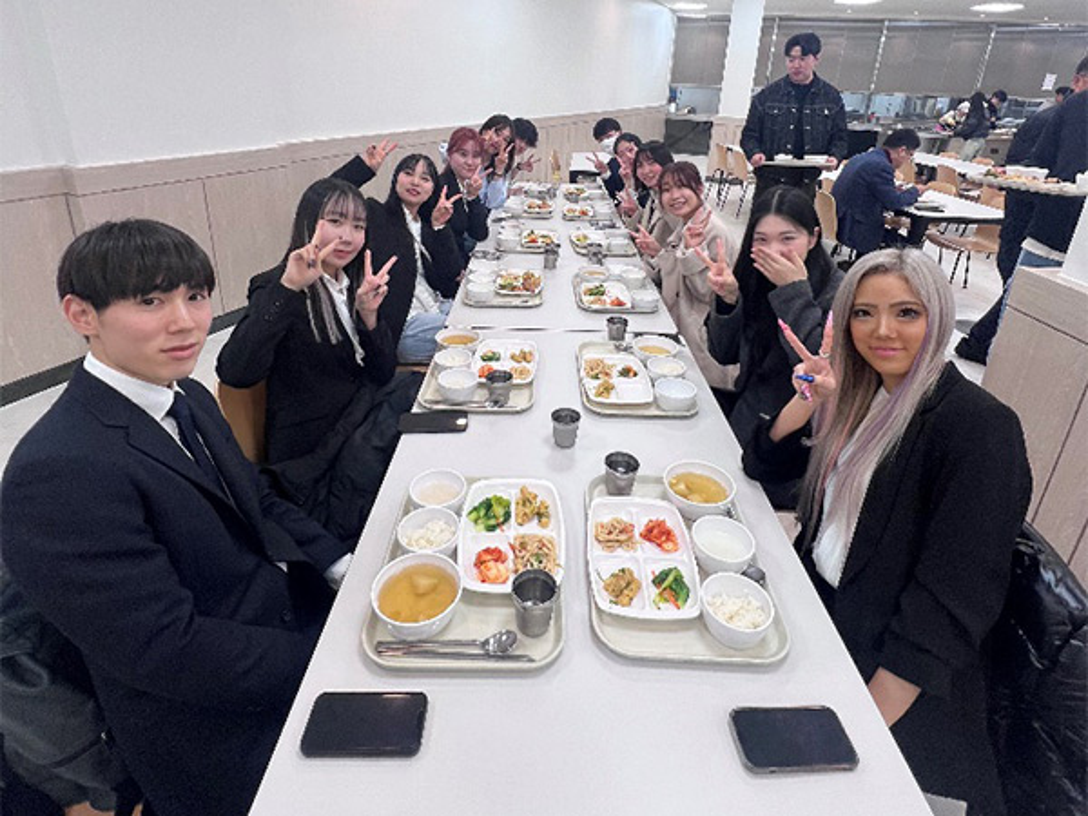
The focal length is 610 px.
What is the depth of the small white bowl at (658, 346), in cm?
216.6
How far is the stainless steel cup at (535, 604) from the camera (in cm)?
104.5
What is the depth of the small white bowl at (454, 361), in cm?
199.6
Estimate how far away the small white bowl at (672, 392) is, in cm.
174.1
